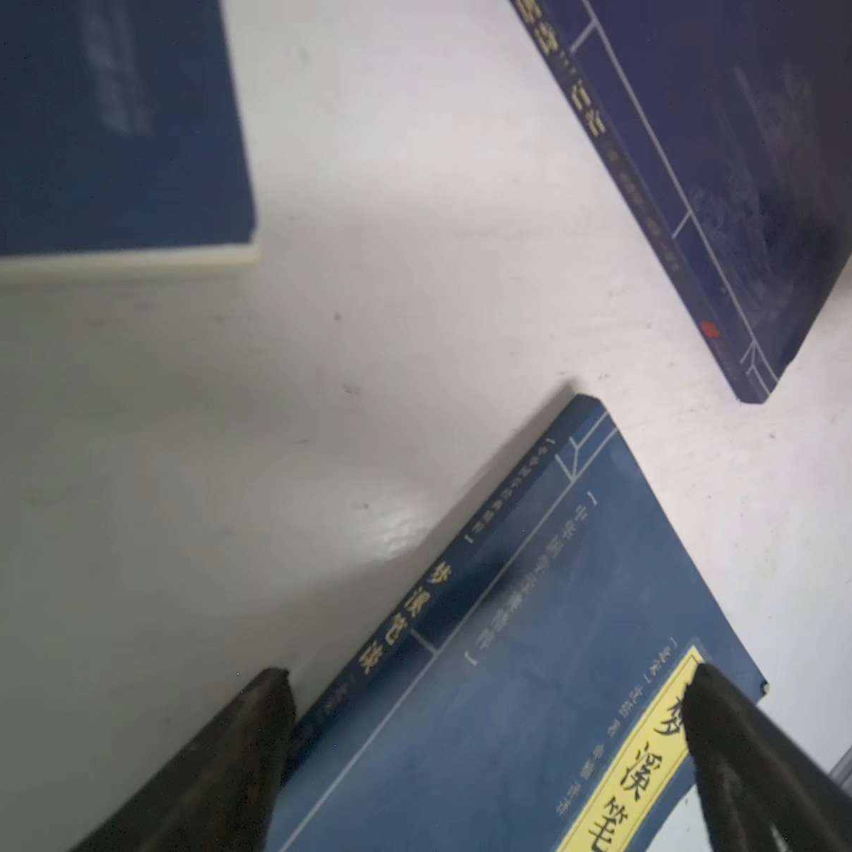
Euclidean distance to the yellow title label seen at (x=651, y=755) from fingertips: 9.6 cm
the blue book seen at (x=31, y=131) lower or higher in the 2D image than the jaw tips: higher
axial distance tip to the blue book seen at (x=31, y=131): 0.7 cm
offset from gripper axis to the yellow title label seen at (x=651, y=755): 5.2 cm to the right; 7.4 cm down
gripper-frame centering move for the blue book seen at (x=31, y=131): 5.8 cm to the left; 9.2 cm up
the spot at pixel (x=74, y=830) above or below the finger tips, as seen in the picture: below
